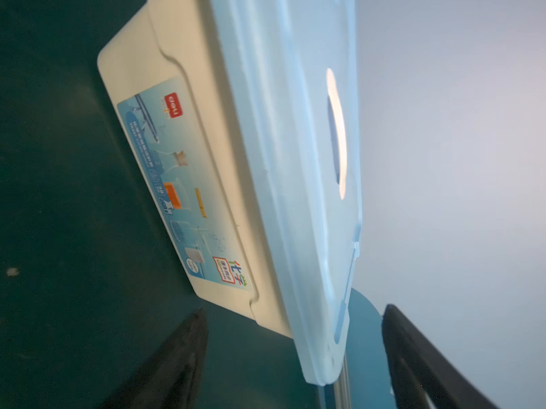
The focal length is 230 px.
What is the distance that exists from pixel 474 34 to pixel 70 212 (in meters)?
0.590

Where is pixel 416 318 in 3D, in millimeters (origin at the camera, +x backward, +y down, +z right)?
(-488, 228, 308)

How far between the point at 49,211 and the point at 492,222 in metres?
0.602

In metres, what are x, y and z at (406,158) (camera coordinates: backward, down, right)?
(-0.437, -0.087, 0.268)

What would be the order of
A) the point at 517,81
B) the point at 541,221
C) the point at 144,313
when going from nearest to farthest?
the point at 144,313
the point at 517,81
the point at 541,221

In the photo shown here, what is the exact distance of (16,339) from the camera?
18.6 centimetres

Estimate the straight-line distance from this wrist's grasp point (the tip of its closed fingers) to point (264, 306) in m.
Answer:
0.119

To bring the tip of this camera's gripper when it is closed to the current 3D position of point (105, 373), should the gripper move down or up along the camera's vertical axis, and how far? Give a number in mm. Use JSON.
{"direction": "down", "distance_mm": 98}

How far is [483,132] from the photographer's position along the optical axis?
36.6 centimetres

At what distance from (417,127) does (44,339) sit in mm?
555

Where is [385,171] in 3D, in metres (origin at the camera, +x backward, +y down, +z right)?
(-0.463, -0.066, 0.237)

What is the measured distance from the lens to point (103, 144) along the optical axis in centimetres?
22.6

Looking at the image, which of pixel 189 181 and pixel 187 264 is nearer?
pixel 189 181

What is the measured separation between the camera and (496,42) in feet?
1.079

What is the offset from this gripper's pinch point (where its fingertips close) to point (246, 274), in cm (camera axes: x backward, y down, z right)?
(-10.8, 1.2, -2.9)

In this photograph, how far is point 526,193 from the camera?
35.4 cm

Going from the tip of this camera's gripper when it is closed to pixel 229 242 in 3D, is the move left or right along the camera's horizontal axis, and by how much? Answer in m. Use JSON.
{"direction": "left", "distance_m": 0.043}

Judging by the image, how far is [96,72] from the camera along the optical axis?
0.719ft

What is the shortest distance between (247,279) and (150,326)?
0.137m

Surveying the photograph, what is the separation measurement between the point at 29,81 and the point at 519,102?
60.9 centimetres

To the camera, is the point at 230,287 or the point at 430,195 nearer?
the point at 230,287

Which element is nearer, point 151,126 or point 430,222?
point 151,126

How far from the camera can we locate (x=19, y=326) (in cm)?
18.7

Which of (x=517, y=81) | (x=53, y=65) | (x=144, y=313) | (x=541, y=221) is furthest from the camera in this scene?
(x=541, y=221)

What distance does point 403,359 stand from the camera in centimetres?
7.8

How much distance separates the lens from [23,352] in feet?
0.619

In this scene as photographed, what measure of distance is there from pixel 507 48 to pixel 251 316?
0.527 m
